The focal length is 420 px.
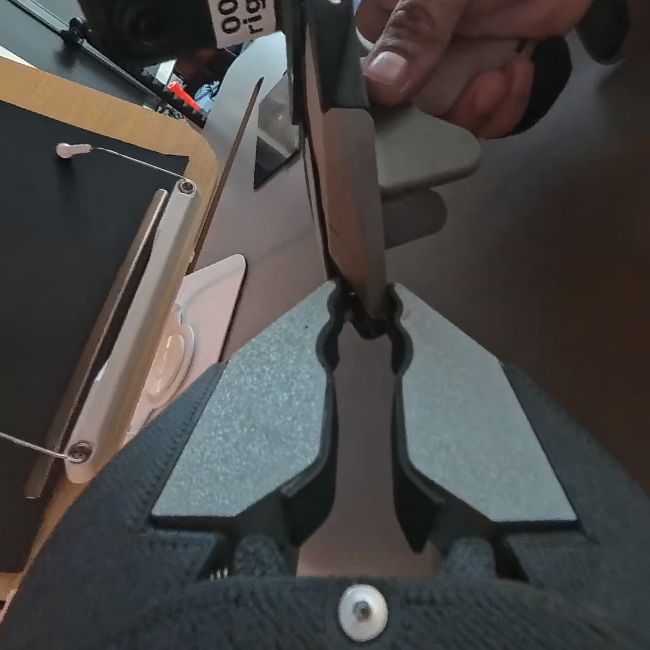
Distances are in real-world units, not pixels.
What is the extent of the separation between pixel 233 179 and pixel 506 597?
54.5 centimetres

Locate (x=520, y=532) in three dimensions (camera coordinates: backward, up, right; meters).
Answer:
(-0.060, -0.031, 0.030)

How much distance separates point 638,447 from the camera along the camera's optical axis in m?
0.13

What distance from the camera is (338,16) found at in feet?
0.42

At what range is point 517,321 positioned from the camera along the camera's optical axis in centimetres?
18.5

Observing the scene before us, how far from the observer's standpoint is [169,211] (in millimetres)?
309

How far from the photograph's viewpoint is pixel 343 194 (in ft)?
0.43

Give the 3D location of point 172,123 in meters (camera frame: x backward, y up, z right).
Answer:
(-0.356, 0.167, -0.123)

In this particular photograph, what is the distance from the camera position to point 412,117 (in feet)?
0.48

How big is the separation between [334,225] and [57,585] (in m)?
0.11

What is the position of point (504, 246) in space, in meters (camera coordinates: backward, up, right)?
(-0.205, 0.041, 0.093)

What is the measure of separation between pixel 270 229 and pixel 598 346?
31.1 centimetres

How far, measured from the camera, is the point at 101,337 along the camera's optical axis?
0.28m

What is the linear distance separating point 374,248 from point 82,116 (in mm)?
320

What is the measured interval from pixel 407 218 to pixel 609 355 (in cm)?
9.9

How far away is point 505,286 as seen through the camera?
0.641 feet

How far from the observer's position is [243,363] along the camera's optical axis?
3.84 inches
